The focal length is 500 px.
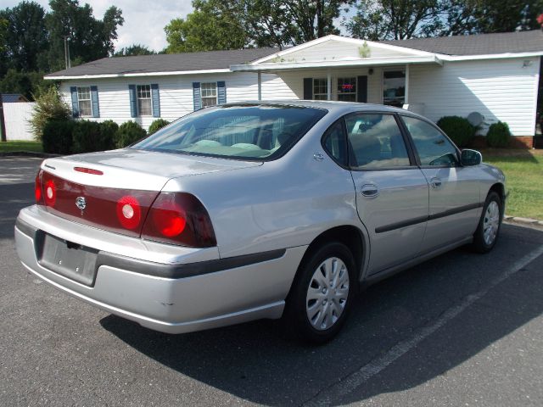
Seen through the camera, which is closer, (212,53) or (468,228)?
(468,228)

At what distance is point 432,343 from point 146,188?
7.34 ft

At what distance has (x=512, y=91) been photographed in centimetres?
1609

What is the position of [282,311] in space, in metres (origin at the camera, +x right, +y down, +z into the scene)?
(0.07, 0.68, 3.13)

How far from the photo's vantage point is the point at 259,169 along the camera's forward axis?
305 centimetres

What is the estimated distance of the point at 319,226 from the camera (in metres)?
3.21

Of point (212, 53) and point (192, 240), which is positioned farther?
point (212, 53)

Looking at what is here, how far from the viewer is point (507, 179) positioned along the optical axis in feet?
37.2

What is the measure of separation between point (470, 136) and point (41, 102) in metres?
18.5

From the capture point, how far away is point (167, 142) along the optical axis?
3.92 metres

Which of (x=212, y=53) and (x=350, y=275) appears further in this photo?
(x=212, y=53)

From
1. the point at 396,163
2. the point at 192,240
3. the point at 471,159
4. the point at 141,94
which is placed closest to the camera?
the point at 192,240

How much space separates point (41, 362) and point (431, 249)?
3283 millimetres

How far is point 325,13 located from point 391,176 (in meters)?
33.4

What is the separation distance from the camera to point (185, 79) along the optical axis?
21.2m

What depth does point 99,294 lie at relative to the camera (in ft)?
9.28

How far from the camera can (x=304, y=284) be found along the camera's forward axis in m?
3.19

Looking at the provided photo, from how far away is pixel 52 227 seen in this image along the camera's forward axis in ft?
10.4

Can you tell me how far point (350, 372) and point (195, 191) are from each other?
1495mm

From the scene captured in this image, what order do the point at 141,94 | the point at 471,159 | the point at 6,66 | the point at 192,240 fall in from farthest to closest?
the point at 6,66 > the point at 141,94 > the point at 471,159 > the point at 192,240

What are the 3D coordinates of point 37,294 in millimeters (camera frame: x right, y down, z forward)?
(-2011, 785, 4312)

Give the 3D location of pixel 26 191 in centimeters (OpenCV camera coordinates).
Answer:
(-463, -23, 948)

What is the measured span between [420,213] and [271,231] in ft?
5.83
